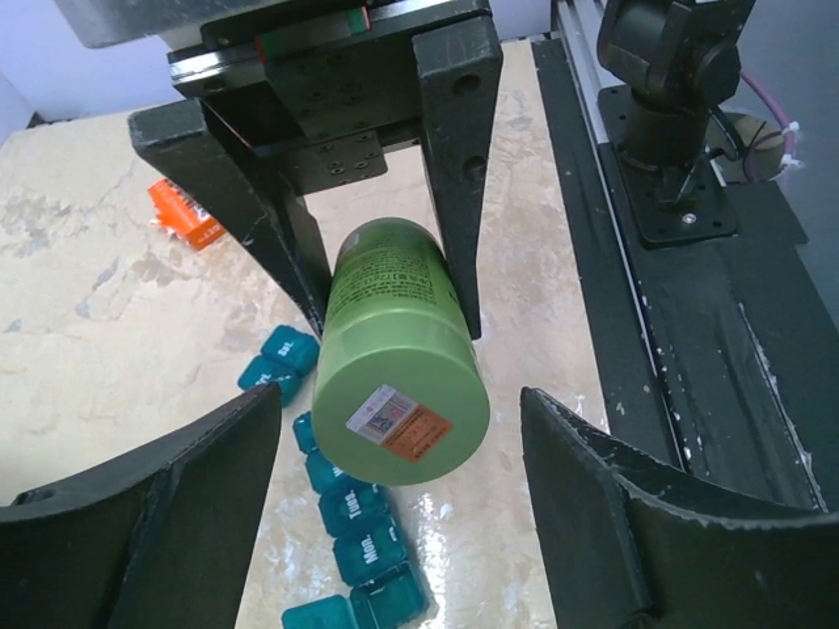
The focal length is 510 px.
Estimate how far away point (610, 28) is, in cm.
35.1
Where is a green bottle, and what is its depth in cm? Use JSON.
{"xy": [400, 405], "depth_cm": 13.6}
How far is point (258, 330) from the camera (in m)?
0.426
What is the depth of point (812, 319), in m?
0.336
